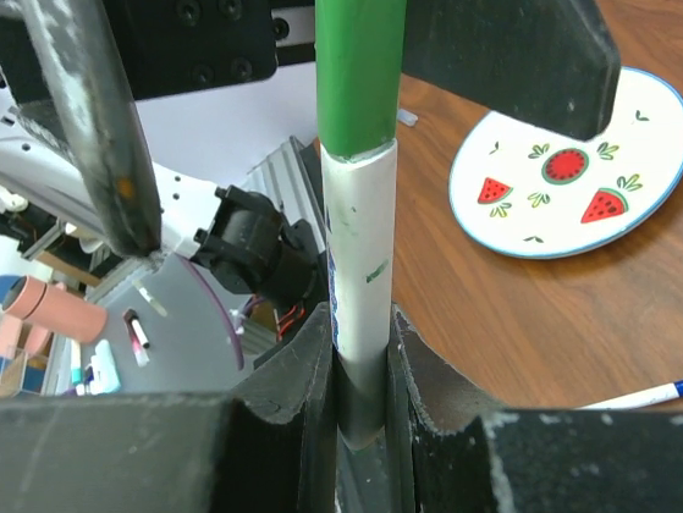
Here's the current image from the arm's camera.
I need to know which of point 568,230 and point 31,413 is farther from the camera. point 568,230
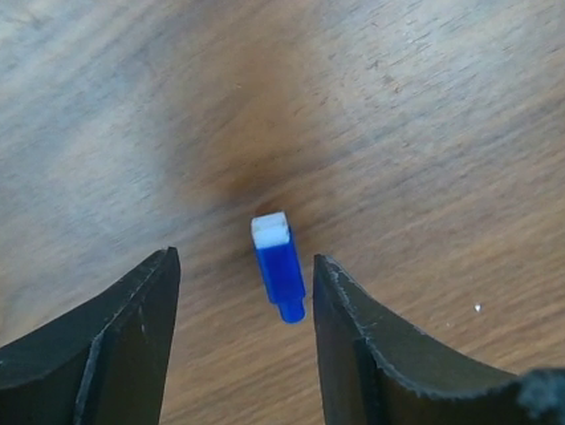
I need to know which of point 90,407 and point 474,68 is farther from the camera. point 474,68
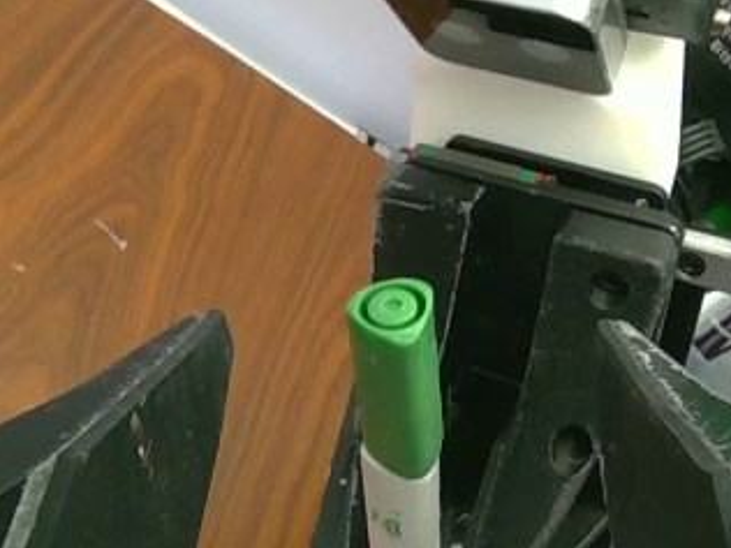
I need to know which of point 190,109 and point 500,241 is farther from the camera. point 190,109
